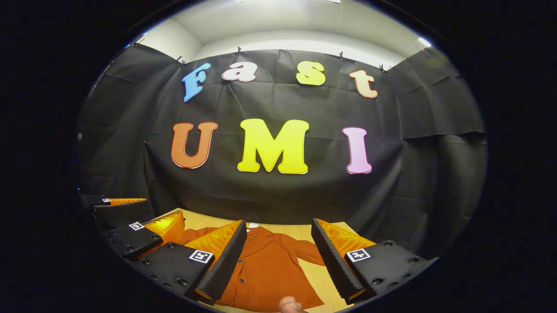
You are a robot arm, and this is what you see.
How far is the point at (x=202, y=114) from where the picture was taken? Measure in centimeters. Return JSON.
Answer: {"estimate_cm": 69.9}
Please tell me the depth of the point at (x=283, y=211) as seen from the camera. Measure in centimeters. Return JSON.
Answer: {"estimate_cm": 74.0}
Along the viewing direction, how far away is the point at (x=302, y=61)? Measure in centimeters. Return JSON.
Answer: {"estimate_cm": 68.9}
